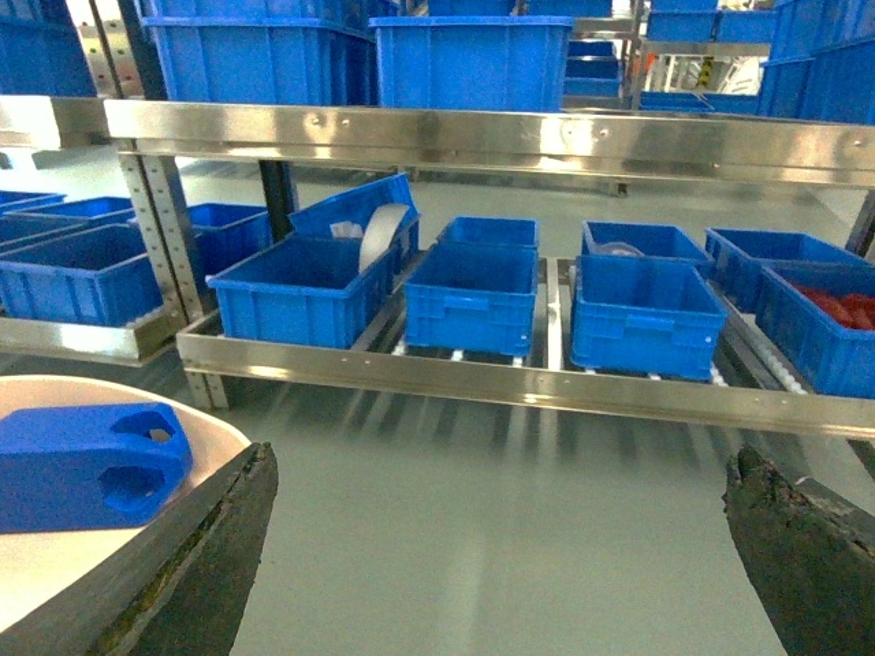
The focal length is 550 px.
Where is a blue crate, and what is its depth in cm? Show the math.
Pixel: (645, 315)
Opposite edges: (573, 307), (721, 324)
Size in pixels = √((721 − 573)² + (324 − 307)²) = 149 px
Real size ≈ 31.8 cm
Distance = focal length × real size / size in pixels = 550 × 31.8 / 149 = 117.4 cm
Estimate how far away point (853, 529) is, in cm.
7.5
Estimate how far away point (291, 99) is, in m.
1.038
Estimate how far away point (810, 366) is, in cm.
124.6
